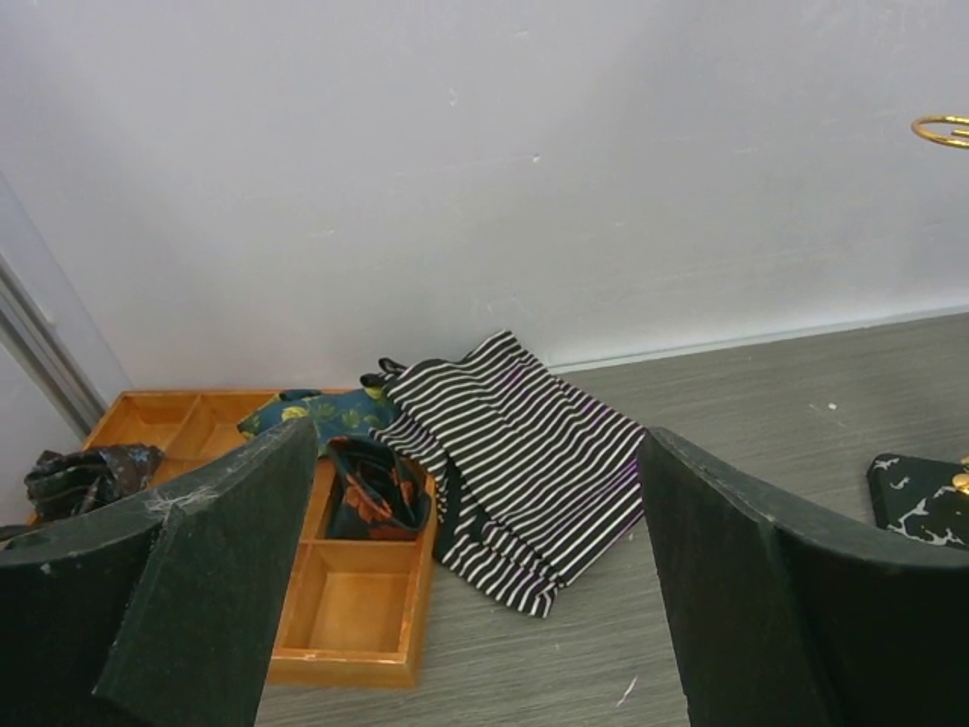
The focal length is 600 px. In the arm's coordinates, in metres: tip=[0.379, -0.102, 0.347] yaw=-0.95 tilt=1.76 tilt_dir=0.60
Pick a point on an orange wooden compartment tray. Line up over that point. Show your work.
Orange wooden compartment tray: at (358, 594)
Spot straight below the gripper: below the picture
Error right in the picture ≈ -0.120 m
Error up in the picture ≈ 0.143 m
Picture right, in the arm's axes = (cos(yaw), sin(yaw)) = (cos(-0.95), sin(-0.95)) = (0.582, -0.813)
Picture up, in the arm's axes = (-sin(yaw), cos(yaw)) = (0.813, 0.582)
Move = error right · picture right + error up · picture up = -0.120 · (0.582, -0.813) + 0.143 · (0.813, 0.582) = (0.046, 0.181) m
New position = tip + move = (0.379, -0.102) + (0.046, 0.181) = (0.425, 0.079) m
Length of the move = √(0.046² + 0.181²) = 0.187 m
Lined up already (within 0.02 m)? 0.187 ≥ 0.02, so no
